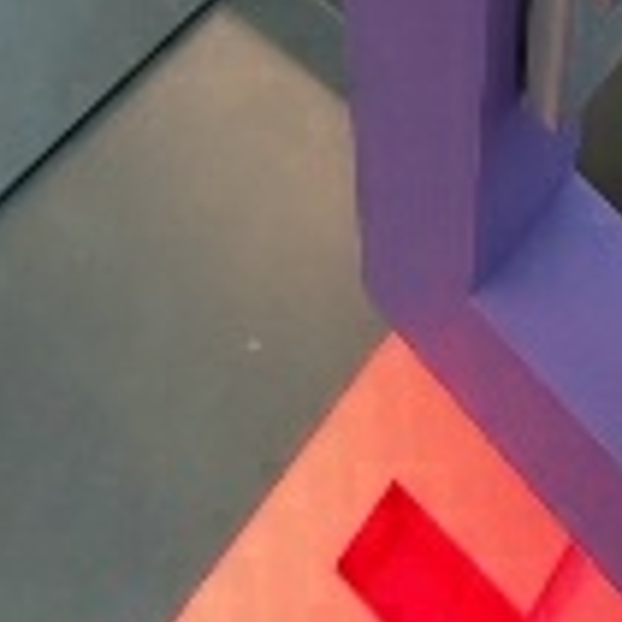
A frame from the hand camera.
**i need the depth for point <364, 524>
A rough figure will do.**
around 35 cm

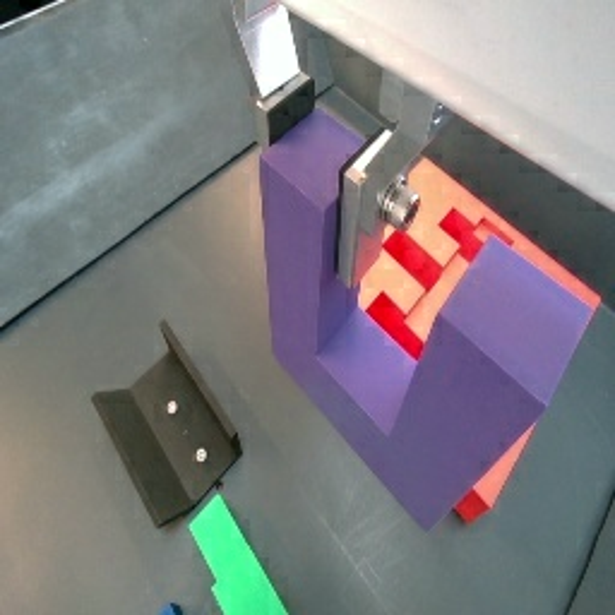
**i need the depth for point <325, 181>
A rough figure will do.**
around 12 cm

